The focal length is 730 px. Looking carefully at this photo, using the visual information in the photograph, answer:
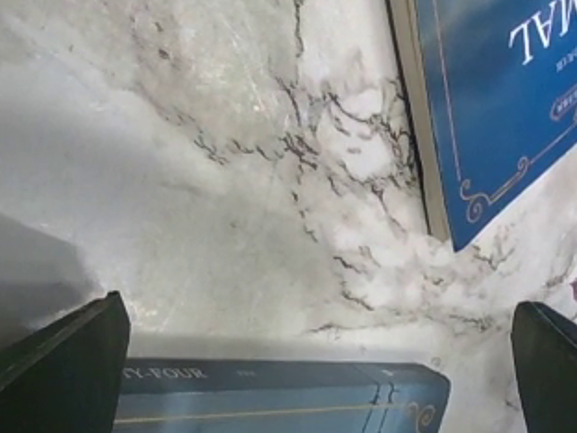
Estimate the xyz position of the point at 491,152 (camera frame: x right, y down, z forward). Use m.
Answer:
(0.062, -0.019, 0.216)

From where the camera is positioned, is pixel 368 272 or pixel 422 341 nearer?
pixel 368 272

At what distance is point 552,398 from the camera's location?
117 millimetres

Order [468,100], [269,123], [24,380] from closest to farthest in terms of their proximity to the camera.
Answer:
1. [24,380]
2. [269,123]
3. [468,100]

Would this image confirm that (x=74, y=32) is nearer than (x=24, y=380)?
No

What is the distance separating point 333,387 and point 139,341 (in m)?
0.057

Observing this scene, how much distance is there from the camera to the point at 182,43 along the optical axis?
5.96 inches

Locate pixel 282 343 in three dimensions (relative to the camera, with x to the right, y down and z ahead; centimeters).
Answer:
(-0.2, 3.6, 20.4)

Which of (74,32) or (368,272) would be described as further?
(368,272)

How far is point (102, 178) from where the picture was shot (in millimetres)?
151

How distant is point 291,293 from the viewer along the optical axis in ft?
0.652

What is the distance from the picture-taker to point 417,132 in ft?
0.664

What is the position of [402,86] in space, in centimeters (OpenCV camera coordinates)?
(3.1, -3.6, 19.7)

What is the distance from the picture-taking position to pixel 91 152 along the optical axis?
0.484 feet

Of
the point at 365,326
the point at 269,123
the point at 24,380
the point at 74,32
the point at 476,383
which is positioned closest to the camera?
the point at 24,380

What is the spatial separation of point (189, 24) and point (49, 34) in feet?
0.095

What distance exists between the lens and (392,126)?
20.1cm

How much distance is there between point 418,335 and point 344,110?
0.096 meters

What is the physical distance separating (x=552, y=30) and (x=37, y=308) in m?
0.164

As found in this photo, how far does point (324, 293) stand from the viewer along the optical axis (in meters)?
0.208

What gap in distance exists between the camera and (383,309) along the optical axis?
229mm

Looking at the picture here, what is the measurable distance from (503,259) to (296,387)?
11.4 cm
